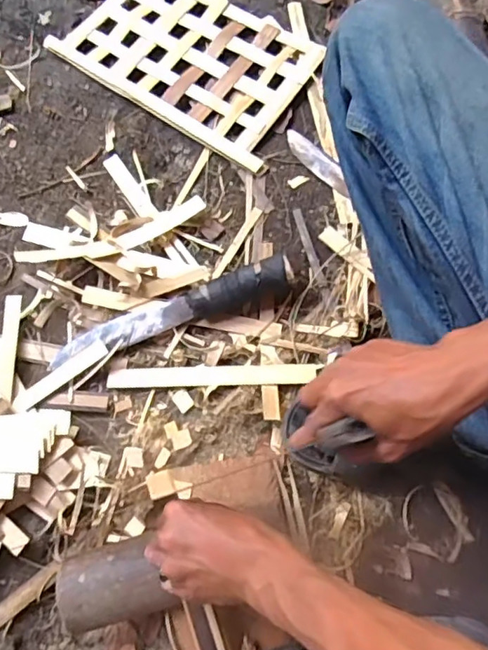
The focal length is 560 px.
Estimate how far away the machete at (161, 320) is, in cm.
66.8
